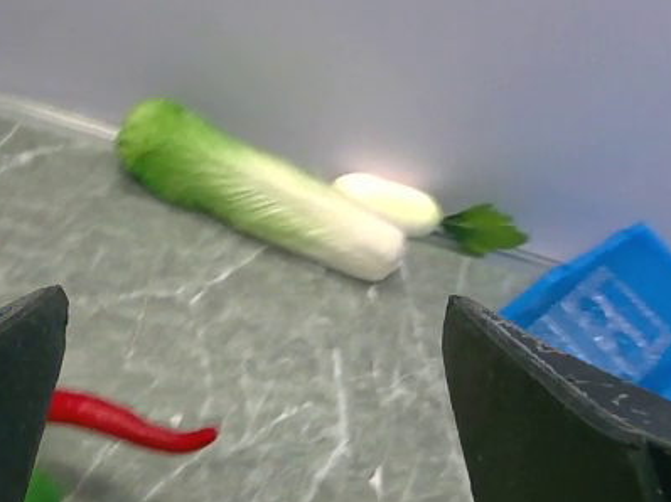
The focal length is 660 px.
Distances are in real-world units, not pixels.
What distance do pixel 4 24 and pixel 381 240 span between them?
1.359 feet

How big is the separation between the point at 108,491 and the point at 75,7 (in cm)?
41.8

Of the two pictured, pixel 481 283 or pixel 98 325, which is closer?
pixel 98 325

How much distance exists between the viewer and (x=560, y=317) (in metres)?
0.679

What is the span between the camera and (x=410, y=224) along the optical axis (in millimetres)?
747

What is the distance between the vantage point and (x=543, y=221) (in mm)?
798

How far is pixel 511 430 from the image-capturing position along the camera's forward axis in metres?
0.107

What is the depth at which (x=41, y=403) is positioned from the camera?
0.130 metres

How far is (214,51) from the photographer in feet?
2.028

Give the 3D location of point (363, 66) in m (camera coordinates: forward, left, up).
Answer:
(0.634, -0.026, 0.178)

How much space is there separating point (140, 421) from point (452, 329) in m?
0.294

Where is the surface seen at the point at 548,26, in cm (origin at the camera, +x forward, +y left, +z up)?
(60.2, -19.1, 20.2)

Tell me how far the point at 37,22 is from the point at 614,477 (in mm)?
645

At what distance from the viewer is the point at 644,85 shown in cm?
65.0

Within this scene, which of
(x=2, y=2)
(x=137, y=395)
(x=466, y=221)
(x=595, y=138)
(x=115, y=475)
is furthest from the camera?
(x=466, y=221)

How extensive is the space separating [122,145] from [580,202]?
510 mm

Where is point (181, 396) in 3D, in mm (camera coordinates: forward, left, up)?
(535, 127, -119)

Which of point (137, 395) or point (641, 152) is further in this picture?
point (641, 152)

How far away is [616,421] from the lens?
0.081 meters

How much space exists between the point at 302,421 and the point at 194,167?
25.0 centimetres

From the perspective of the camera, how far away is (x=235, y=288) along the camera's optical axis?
0.621 metres

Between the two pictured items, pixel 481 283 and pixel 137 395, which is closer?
pixel 137 395

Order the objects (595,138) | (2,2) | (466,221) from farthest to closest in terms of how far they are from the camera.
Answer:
1. (466,221)
2. (595,138)
3. (2,2)
